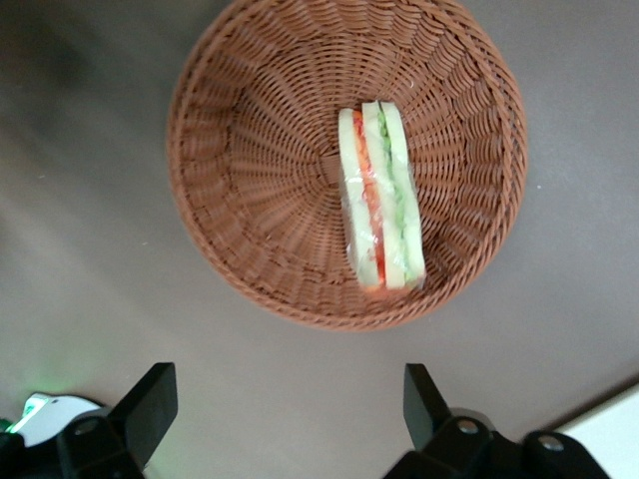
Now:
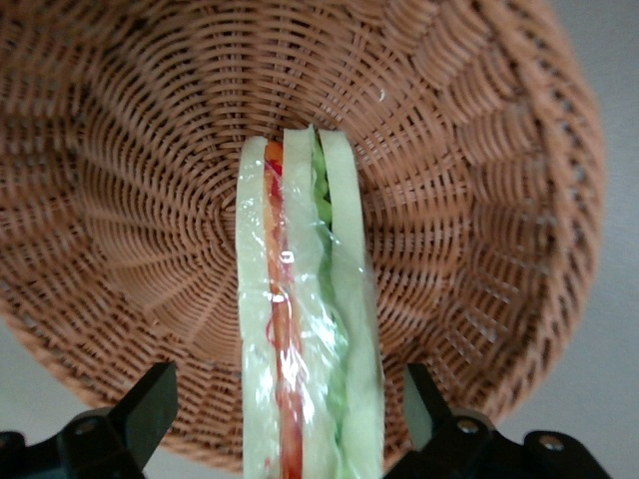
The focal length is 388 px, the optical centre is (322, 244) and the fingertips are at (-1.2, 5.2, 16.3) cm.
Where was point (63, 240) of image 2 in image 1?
[219, 182]
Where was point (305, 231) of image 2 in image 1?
[377, 150]
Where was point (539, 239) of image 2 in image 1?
[498, 151]
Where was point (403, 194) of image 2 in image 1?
[425, 138]
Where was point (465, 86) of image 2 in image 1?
[455, 76]
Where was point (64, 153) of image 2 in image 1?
[225, 128]
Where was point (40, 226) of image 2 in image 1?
[209, 172]
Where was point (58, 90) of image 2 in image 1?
[229, 91]
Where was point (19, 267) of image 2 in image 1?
[197, 197]
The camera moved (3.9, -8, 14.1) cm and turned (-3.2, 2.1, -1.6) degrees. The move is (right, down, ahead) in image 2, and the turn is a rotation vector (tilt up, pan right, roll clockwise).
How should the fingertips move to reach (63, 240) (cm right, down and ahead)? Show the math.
Same point in image 1: (219, 182)
Lens distortion: small
Corrected for the turn = (219, 182) rotated by (3.2, -2.1, 1.6) degrees = (205, 156)
Shift in x = 205 − 63 = 142 px
Pixels from centre = 205 − 322 = -117 px
Depth = (focal length × move right − pixels from centre × move ahead) ÷ shift = (388 × 3.9 − (-117) × 14.1) ÷ 142 = (1513.2 − (-1649.7)) ÷ 142 = 3162.9 ÷ 142 = 22.3 cm
Right of the camera = (x − centre x) × depth ÷ focal length = (63 − 322) × 22.3 ÷ 388 = -14.9 cm
Down from the camera = (y − centre y) × depth ÷ focal length = (240 − 244) × 22.3 ÷ 388 = -0.2 cm
Offset = (right, down, depth) − fingertips = (-14.9, -0.2, 22.3) − (-1.2, 5.2, 16.3) = (-13.7, -5.4, 6.0) cm
Is that point where the fingertips would close? no
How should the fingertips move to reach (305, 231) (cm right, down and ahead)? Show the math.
Same point in image 1: (377, 150)
Lens distortion: small
Corrected for the turn = (377, 150) rotated by (3.2, -2.1, 1.6) degrees = (366, 129)
Shift in y = 129 − 231 = -102 px
Pixels from centre = 129 − 244 = -115 px
Depth = (focal length × move down − pixels from centre × move ahead) ÷ shift = (388 × (-8) − (-115) × 14.1) ÷ (-102) = (-3104 − (-1621.5)) ÷ (-102) = -1482.5 ÷ (-102) = 14.5 cm
Right of the camera = (x − centre x) × depth ÷ focal length = (305 − 322) × 14.5 ÷ 388 = -0.6 cm
Down from the camera = (y − centre y) × depth ÷ focal length = (231 − 244) × 14.5 ÷ 388 = -0.5 cm
Offset = (right, down, depth) − fingertips = (-0.6, -0.5, 14.5) − (-1.2, 5.2, 16.3) = (0.6, -5.7, -1.8) cm
Is that point where the fingertips would close? no
